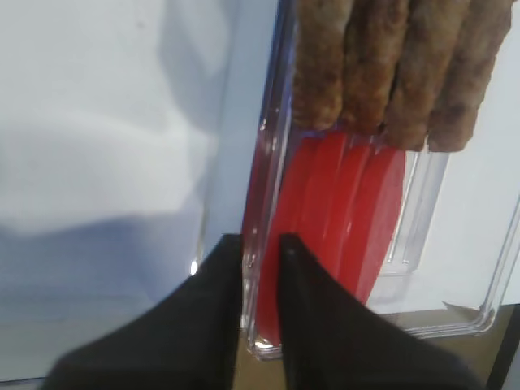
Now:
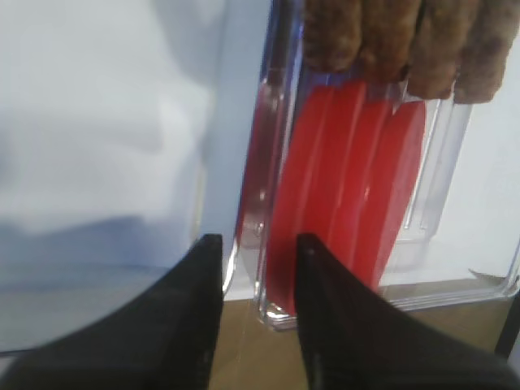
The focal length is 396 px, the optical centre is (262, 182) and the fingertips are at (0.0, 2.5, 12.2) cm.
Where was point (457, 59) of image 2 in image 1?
[427, 121]
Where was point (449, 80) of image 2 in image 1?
[421, 136]
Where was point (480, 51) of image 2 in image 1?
[448, 112]
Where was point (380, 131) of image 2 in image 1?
[361, 174]
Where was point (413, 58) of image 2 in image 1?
[388, 119]
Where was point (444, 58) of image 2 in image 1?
[416, 120]
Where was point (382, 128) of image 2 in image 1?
[363, 172]
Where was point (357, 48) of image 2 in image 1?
[339, 113]
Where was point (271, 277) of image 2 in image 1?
[260, 308]
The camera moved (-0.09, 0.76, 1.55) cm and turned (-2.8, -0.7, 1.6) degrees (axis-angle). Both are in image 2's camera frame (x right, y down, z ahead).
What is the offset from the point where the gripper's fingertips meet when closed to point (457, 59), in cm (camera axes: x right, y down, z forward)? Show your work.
Match in image 1: (427, 121)
Lens distortion: small
Without the rotation = (427, 121) rotated by (2.8, 0.7, -1.6) degrees = (432, 96)
Shift in y = 96 − 59 = 37 px
Pixels from centre = 96 − 182 = -86 px
Depth = (focal length × move down − pixels from centre × move ahead) ÷ shift = (396 × 0.76 − (-86) × 1.55) ÷ 37 = (300.96 − (-133.3)) ÷ 37 = 434.26 ÷ 37 = 11.7 cm
Right of the camera = (x − centre x) × depth ÷ focal length = (457 − 262) × 11.7 ÷ 396 = 5.8 cm
Down from the camera = (y − centre y) × depth ÷ focal length = (59 − 182) × 11.7 ÷ 396 = -3.6 cm
From the fingertips = (right, down, depth) − fingertips = (5.8, -3.6, 11.7) − (0.0, 2.5, 12.2) = (5.8, -6.1, -0.5) cm
Would closing now pinch that exact spot? no
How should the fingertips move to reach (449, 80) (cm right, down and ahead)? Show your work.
Match in image 1: (421, 136)
Lens distortion: small
Without the rotation = (421, 136) rotated by (2.8, 0.7, -1.6) degrees = (426, 111)
Shift in y = 111 − 80 = 31 px
Pixels from centre = 111 − 182 = -71 px
Depth = (focal length × move down − pixels from centre × move ahead) ÷ shift = (396 × 0.76 − (-71) × 1.55) ÷ 31 = (300.96 − (-110.05)) ÷ 31 = 411.01 ÷ 31 = 13.3 cm
Right of the camera = (x − centre x) × depth ÷ focal length = (449 − 262) × 13.3 ÷ 396 = 6.3 cm
Down from the camera = (y − centre y) × depth ÷ focal length = (80 − 182) × 13.3 ÷ 396 = -3.4 cm
From the fingertips = (right, down, depth) − fingertips = (6.3, -3.4, 13.3) − (0.0, 2.5, 12.2) = (6.3, -5.9, 1.1) cm
Would closing now pinch that exact spot? no
